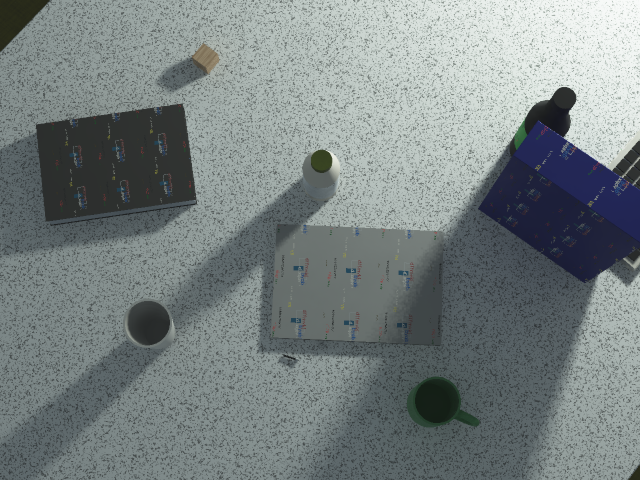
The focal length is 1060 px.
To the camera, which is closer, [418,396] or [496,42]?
[418,396]

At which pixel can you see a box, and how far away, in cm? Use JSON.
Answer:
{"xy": [566, 205], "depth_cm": 133.2}

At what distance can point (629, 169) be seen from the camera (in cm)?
157.9

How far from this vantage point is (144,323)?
1.52 metres

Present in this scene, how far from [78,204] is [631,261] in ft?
2.68

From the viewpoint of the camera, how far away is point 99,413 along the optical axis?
151.2 cm

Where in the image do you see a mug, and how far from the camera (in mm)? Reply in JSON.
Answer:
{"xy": [437, 404], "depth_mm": 1515}

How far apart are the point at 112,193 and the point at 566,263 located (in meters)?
0.67

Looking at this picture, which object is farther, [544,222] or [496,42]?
[496,42]

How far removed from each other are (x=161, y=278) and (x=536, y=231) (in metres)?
0.55

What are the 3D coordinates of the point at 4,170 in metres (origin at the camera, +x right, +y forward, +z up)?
(-0.474, 1.586, 0.104)

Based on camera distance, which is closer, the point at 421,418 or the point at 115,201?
the point at 421,418

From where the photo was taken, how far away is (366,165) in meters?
1.59

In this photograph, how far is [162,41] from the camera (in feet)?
5.35

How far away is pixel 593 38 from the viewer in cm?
163.6

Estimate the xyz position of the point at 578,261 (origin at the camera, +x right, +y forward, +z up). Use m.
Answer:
(0.365, 1.488, -0.030)

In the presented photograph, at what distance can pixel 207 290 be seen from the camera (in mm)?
1550

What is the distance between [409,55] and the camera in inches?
64.11

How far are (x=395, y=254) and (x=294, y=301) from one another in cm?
16.4
